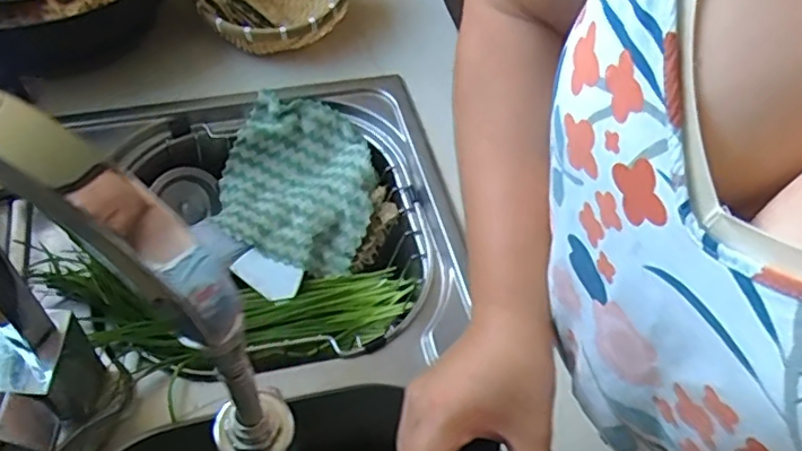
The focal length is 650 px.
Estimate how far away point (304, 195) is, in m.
0.65
